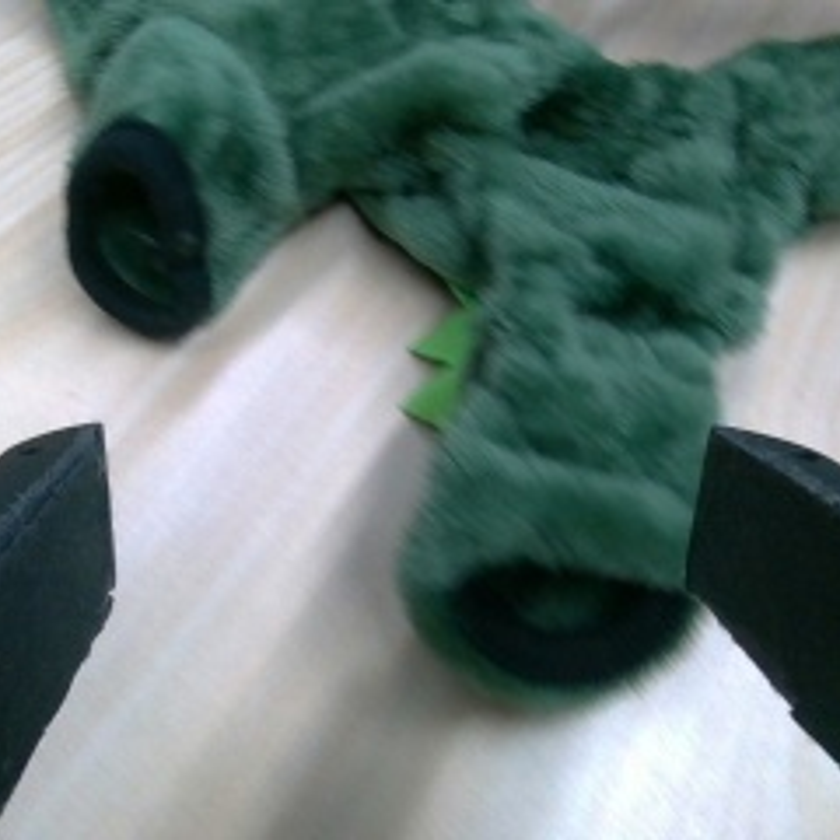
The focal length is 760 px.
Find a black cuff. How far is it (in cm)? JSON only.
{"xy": [138, 222], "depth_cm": 16.9}
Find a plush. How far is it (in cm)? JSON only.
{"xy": [596, 187], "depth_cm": 18.1}
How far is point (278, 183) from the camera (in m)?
0.180
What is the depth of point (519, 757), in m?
0.140
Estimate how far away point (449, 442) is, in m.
0.135
